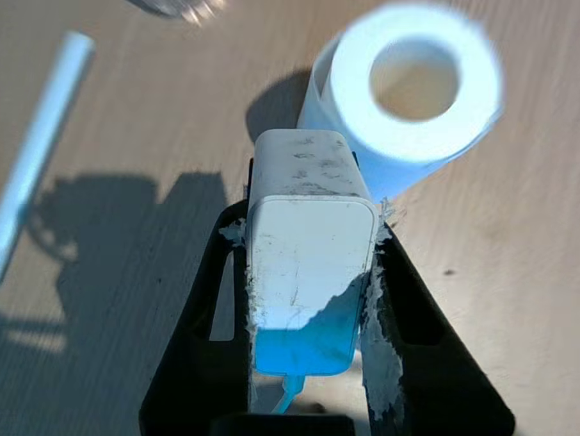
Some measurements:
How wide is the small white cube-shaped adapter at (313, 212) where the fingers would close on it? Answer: About 0.03 m.
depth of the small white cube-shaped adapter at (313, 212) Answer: About 0.09 m.
